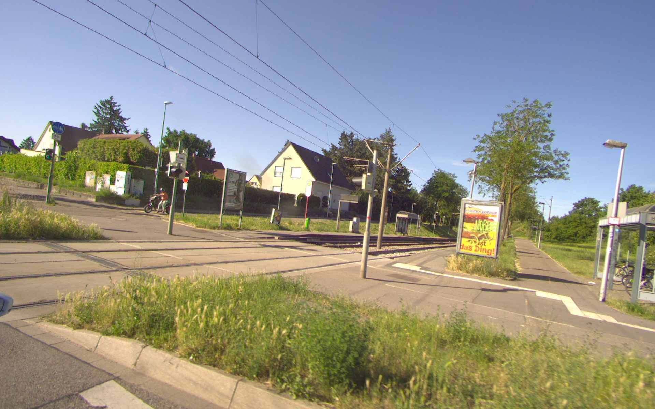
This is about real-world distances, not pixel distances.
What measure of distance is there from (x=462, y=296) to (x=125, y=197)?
22.0 m

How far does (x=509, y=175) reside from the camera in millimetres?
21569

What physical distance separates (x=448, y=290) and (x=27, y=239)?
10.6 metres

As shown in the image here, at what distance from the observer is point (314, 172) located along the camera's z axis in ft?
158

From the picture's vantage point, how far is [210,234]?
15228 millimetres

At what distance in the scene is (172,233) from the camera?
13083 millimetres

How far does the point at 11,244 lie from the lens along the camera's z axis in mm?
7492

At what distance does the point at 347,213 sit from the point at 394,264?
41.0 meters

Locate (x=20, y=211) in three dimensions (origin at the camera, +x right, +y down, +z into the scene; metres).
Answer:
(-9.31, -0.06, 10.15)

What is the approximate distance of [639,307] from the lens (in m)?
9.04

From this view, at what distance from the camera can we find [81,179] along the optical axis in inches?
1037

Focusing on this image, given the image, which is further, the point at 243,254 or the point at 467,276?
the point at 467,276

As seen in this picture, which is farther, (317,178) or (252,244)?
(317,178)

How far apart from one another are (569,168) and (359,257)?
1979 cm

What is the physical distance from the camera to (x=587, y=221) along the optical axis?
241 feet

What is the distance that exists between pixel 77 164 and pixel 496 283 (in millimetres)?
30537

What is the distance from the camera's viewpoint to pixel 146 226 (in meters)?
14.7

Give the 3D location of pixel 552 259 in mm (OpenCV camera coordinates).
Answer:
(14986, 2971, 22613)

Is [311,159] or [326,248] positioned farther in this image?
[311,159]

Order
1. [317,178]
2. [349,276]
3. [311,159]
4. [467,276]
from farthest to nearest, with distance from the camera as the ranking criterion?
[311,159]
[317,178]
[467,276]
[349,276]

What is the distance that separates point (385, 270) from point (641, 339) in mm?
6487

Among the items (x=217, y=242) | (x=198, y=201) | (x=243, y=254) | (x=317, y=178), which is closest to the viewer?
(x=243, y=254)

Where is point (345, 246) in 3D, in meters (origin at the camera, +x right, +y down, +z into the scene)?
(0.95, 1.85, 19.37)
